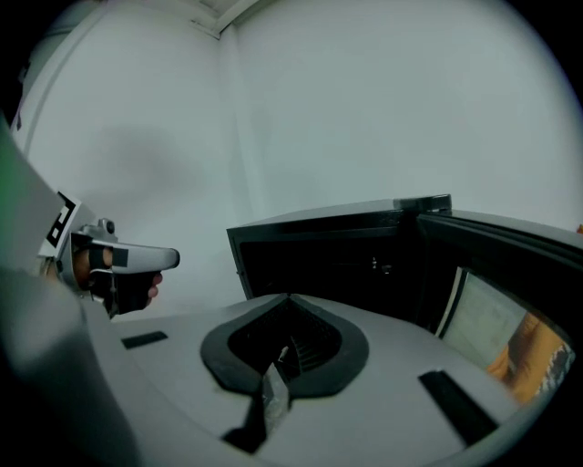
Compute the depth of the surface at <352, 138> in camera coordinates. In centimetres, please. Round it. -> 41 centimetres.
Report the depth value at the surface at <175, 154>. In centimetres, please. Round it. -> 45 centimetres.
How far off is the surface at <222, 148> from whoever took this picture in centimetres? Round it. -> 65 centimetres.
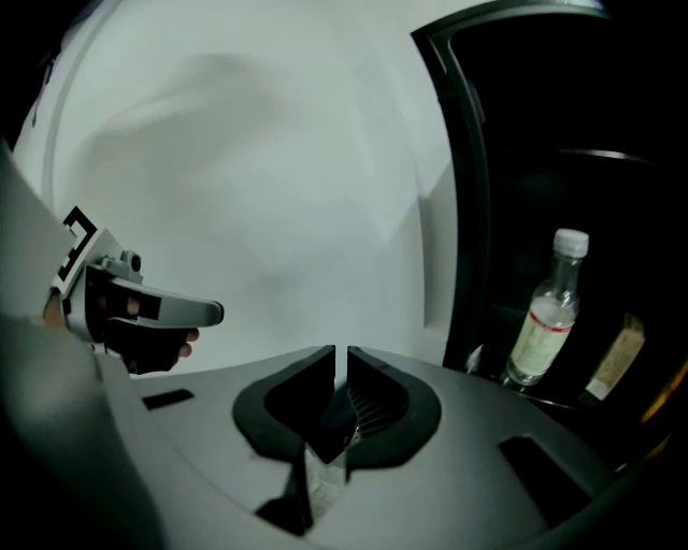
Compute the depth of the surface at <377, 142> in camera coordinates. In centimetres, please. Round it. -> 44 centimetres.
Report the depth value at the surface at <307, 310>. In centimetres, please. Round it. -> 44 centimetres.
How far off is the surface at <217, 252> from whoever took this picture in centimetres? Round it. -> 29 centimetres.
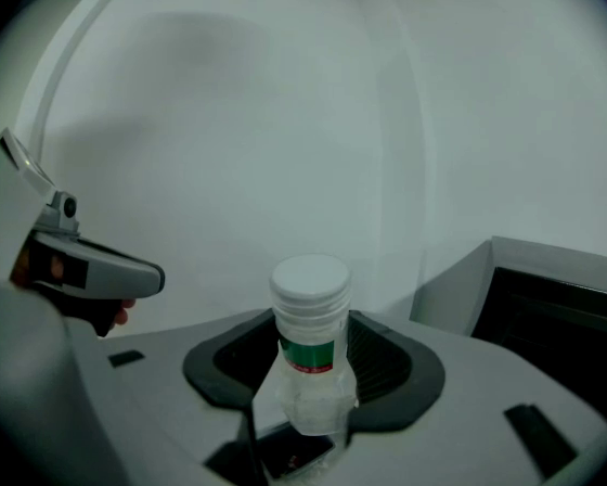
Compute the depth of the surface at <165, 240> in camera coordinates. In centimetres, please. Round it. -> 25 centimetres.
Report the depth value at the surface at <452, 280>. In centimetres, please. Round it. -> 37 centimetres.
How far off is the surface at <304, 228> from whoever took this picture in centimetres? Round it. -> 39 centimetres.
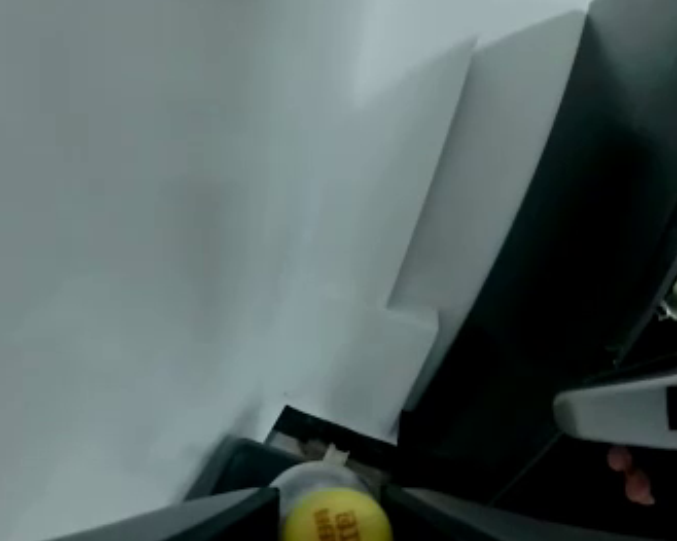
Compute the depth of the surface at <317, 276> in camera coordinates. In centimetres, please. Round it. -> 56 centimetres.
Report the depth value at the surface at <212, 91>. In centimetres, please. Round it. -> 18 centimetres.
How far off is the surface at <274, 319> from whoever took this picture in centimetres? Round it. -> 44 centimetres.
